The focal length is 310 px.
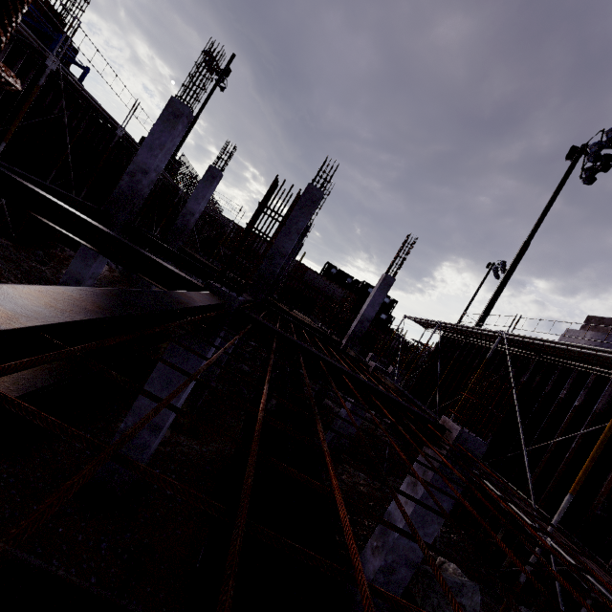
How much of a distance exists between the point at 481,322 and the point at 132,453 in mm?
15522

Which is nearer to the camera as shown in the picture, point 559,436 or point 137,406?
point 137,406

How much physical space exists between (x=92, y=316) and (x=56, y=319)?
0.24 m

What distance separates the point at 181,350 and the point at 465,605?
266 inches

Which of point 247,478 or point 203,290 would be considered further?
point 203,290

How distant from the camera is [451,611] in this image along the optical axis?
545 cm

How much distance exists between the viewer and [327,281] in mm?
42406

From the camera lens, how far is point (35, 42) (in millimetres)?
9195

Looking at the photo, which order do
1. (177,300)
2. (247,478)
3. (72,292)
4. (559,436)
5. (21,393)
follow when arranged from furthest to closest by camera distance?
(559,436) > (177,300) > (72,292) > (21,393) > (247,478)

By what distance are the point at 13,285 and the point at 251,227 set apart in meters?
3.86

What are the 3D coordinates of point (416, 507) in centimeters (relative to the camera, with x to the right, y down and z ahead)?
(192, 350, 533)

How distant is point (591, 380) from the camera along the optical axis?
8250 millimetres

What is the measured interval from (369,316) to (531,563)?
44.0ft

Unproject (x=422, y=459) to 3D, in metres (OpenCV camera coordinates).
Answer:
(2.20, 2.91, 5.80)

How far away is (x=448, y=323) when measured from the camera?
13.1m

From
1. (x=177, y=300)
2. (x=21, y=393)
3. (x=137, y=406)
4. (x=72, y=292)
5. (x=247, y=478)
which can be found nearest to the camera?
(x=247, y=478)

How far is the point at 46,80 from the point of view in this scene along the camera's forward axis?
37.3 feet

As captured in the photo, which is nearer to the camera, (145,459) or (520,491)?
(145,459)

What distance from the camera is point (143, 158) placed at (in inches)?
376

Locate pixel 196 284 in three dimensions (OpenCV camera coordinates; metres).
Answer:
(-1.81, -0.36, 5.05)

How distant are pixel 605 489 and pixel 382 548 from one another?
17.8ft

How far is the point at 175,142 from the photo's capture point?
10016 mm

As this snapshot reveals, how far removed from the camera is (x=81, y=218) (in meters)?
5.03
